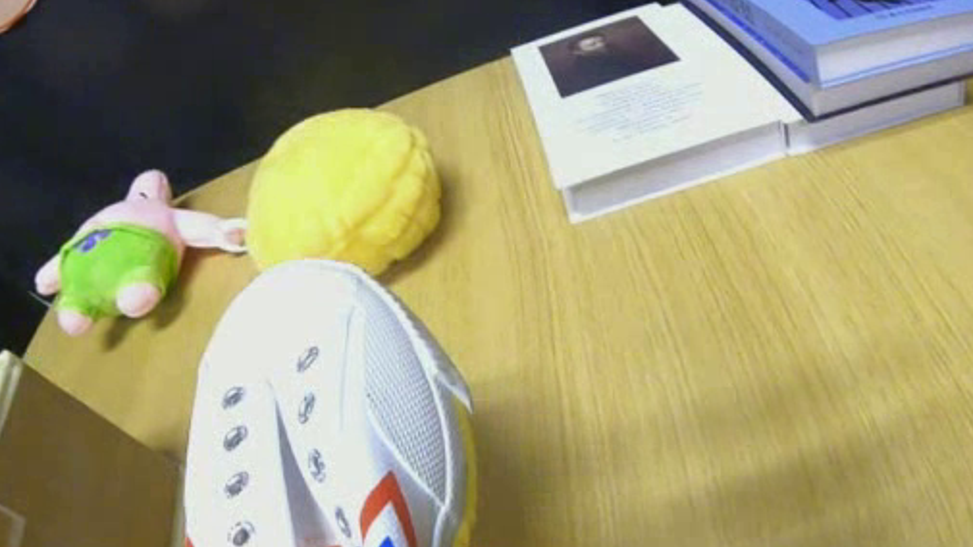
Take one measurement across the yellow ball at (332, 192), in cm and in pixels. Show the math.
Physical size ~ 13.9 cm
Edges: (249, 192), (440, 192)
Size in pixels = 440 - 249 = 191 px
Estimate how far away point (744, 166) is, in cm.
37.5
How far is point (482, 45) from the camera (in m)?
0.71
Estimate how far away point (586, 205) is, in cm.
41.3
